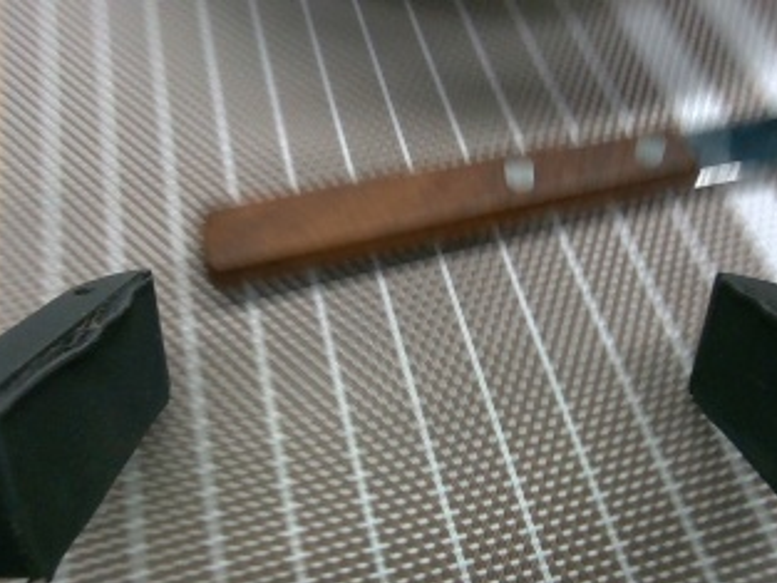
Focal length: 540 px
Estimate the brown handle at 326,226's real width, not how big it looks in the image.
1.3 cm
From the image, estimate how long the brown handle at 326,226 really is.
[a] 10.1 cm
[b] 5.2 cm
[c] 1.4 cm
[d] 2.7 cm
a
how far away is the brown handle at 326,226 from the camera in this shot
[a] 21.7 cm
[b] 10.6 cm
b
